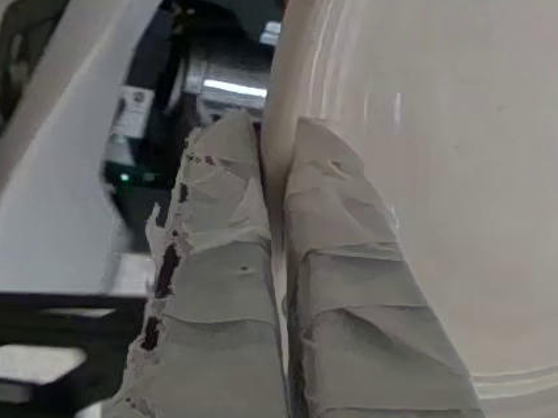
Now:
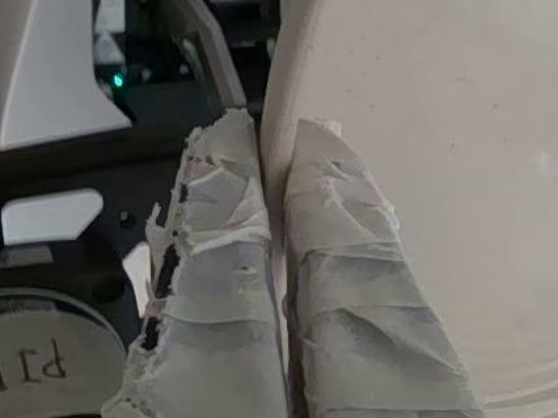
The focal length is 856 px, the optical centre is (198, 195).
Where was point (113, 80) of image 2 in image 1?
[118, 178]
